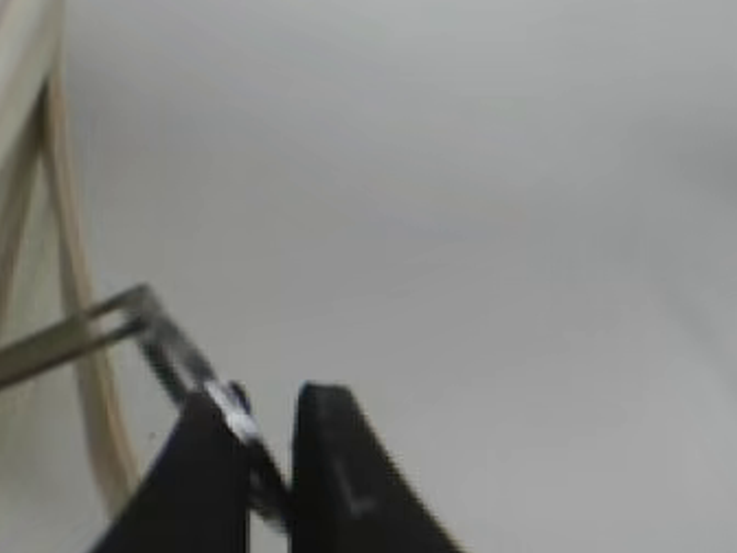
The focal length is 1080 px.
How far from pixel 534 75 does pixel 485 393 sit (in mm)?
87

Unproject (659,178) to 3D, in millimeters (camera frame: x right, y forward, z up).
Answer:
(70, 273, 24)

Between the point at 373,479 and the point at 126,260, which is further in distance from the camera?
the point at 126,260

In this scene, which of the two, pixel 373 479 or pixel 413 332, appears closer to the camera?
pixel 373 479

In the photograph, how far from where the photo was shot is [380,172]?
0.264m

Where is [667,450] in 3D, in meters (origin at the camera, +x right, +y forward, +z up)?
(0.063, 0.246, -0.037)

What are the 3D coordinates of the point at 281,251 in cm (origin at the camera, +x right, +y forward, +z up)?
(-2.0, 25.1, 0.6)

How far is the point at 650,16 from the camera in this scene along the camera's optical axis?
0.962 feet

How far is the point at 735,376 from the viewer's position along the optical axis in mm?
255

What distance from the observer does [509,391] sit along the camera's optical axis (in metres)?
0.246

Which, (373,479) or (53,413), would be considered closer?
(373,479)

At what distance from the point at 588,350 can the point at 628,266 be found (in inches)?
0.94

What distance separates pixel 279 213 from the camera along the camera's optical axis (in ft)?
0.836

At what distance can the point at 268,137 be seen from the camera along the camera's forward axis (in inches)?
10.36

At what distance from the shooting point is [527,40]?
0.286 meters

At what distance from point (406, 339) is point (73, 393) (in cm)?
7.8

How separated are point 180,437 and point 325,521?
1.9 cm

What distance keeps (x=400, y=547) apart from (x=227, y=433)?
0.079 ft

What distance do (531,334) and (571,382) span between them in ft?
0.044

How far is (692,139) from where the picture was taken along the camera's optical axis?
0.279 metres

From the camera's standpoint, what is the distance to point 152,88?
265 millimetres
